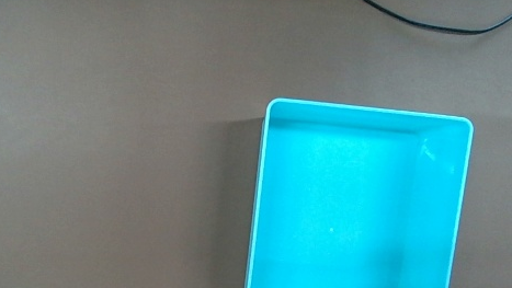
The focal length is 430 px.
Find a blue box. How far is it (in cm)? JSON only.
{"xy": [360, 184], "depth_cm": 58.8}
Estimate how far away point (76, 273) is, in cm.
60.2
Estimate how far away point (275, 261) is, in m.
0.60
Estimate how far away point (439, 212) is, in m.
0.54
